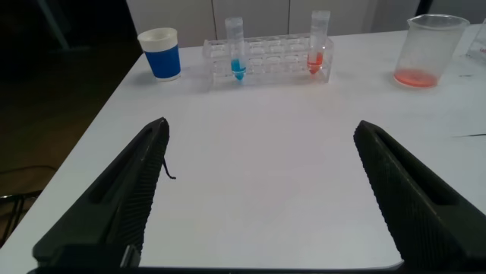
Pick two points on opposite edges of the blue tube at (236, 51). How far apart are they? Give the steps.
Actual span: about 11.3 cm
Endpoints: (233, 17), (239, 81)
Apparent span = sqrt((239 - 233)^2 + (81 - 17)^2) = 64 px
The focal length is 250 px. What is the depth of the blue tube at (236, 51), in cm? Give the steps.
Depth = focal length * actual span / apparent span = 250 * 11.3 / 64 = 44.1 cm
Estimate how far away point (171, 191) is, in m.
0.31
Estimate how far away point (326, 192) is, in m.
0.29
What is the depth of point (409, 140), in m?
0.34
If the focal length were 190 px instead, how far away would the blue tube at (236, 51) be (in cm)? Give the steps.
Depth = focal length * actual span / apparent span = 190 * 11.3 / 64 = 33.5 cm
